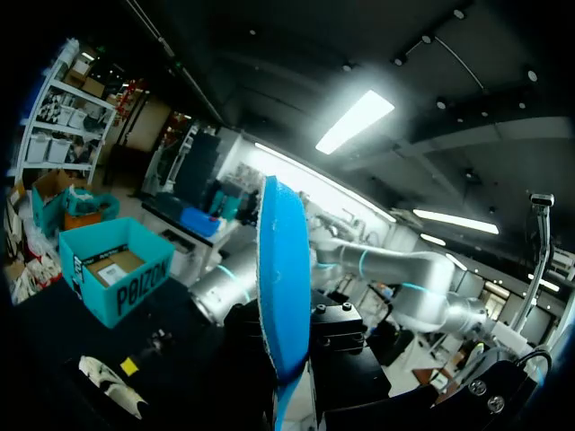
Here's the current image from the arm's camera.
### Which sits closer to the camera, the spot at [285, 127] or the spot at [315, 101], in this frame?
spot at [315, 101]

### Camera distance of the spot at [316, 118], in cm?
311

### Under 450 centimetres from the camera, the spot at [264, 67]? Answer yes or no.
yes

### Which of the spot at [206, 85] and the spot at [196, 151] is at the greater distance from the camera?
spot at [206, 85]

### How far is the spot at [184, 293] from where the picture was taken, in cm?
65

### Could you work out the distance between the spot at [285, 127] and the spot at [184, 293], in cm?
428

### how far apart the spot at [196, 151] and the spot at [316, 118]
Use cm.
231

